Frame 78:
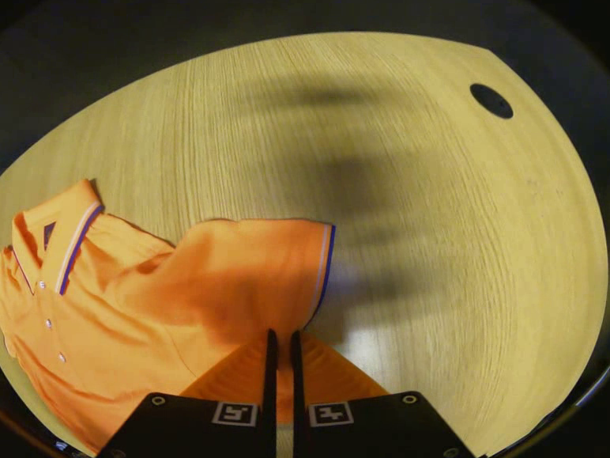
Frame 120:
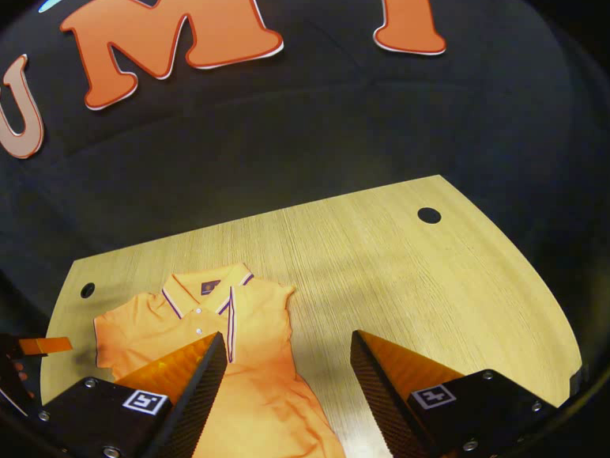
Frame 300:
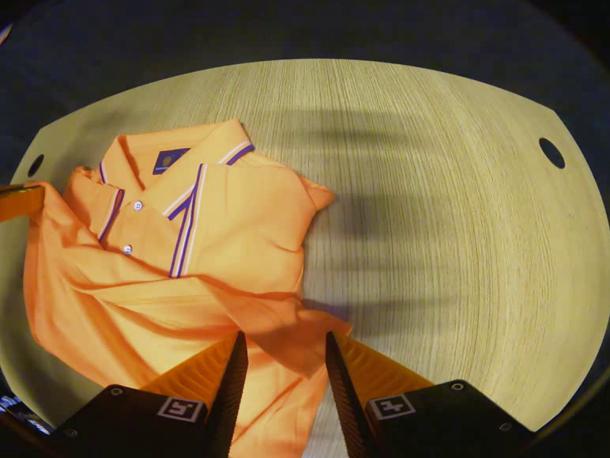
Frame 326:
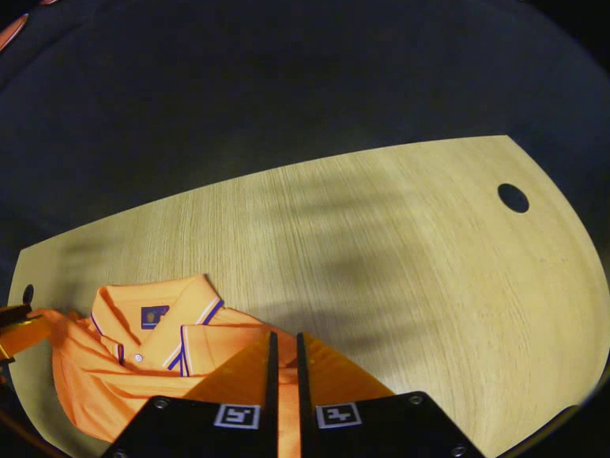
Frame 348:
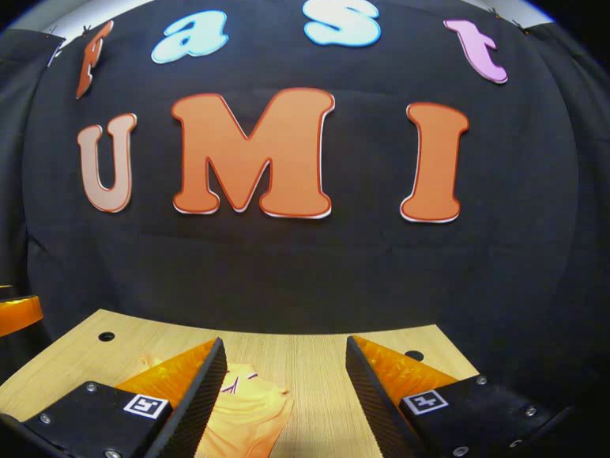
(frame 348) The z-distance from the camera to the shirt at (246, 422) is 0.303 m.
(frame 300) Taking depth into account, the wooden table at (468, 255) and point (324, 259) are 0.115 m apart.
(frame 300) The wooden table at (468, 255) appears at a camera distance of 0.168 m.
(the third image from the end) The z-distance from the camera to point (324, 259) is 0.176 m.
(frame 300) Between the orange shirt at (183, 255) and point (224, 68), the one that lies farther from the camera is point (224, 68).
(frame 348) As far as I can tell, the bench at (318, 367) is 0.502 m from the camera.
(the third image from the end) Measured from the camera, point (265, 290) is 0.170 m away.
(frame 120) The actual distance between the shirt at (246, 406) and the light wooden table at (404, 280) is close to 0.322 m.
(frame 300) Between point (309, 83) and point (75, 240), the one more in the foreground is point (75, 240).
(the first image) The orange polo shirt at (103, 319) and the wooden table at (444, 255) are 0.248 m apart.
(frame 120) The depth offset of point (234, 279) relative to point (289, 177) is -0.086 m.
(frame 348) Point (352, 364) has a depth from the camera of 0.129 m.
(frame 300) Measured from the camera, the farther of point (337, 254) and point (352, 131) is point (352, 131).
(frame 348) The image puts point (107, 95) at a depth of 0.443 m.
